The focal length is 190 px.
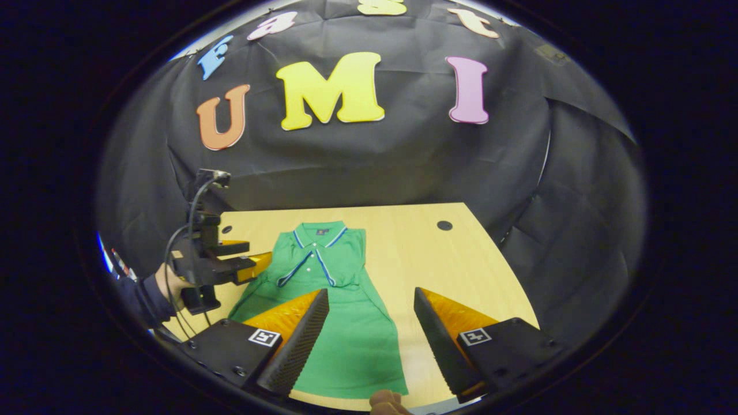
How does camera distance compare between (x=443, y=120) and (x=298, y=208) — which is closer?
(x=443, y=120)

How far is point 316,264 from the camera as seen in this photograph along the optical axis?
18.43 inches

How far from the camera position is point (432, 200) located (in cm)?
71.8

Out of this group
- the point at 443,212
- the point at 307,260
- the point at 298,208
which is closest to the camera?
the point at 307,260

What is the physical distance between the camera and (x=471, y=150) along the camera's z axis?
1.869 feet

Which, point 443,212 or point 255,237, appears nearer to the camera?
point 255,237

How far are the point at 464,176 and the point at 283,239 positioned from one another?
2.306ft

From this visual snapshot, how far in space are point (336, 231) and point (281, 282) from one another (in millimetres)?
260

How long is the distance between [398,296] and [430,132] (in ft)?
1.849

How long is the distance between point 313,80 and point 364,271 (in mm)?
692

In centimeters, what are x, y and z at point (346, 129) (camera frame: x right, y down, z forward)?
(-7.6, -31.3, 55.6)

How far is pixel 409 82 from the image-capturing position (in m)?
0.451

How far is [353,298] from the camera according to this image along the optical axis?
0.372 metres

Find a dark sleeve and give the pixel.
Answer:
(141, 291)

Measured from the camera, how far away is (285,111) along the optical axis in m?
0.511

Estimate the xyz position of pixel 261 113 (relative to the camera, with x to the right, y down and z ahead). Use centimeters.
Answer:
(-39.8, -41.3, 50.2)

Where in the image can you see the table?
[415, 253]

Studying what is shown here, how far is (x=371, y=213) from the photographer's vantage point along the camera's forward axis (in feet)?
2.259

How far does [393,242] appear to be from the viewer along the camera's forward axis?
54.1 centimetres
